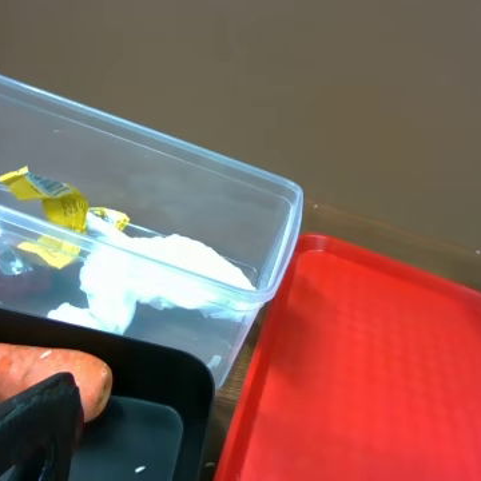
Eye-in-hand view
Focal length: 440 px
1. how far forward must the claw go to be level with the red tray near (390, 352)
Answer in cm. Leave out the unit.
23.9
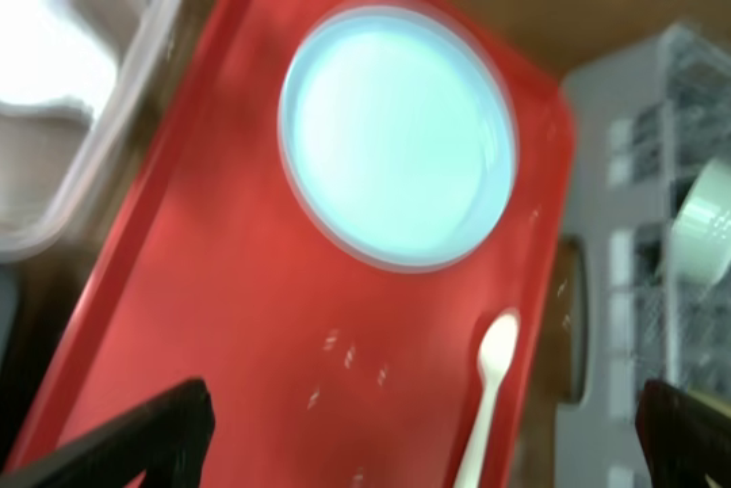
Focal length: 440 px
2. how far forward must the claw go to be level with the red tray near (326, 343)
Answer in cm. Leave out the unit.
16.1
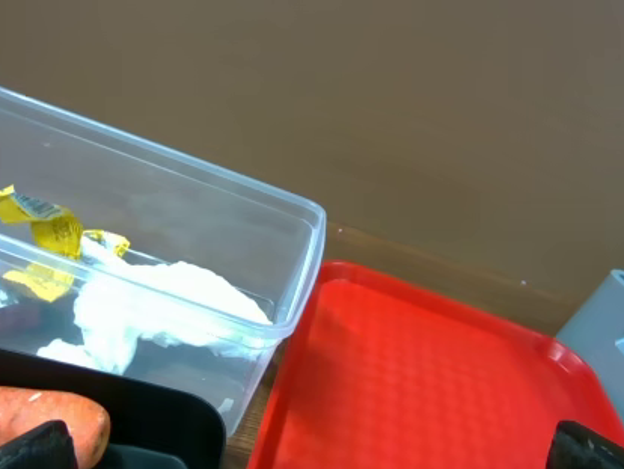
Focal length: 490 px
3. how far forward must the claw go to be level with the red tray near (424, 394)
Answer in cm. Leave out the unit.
24.1
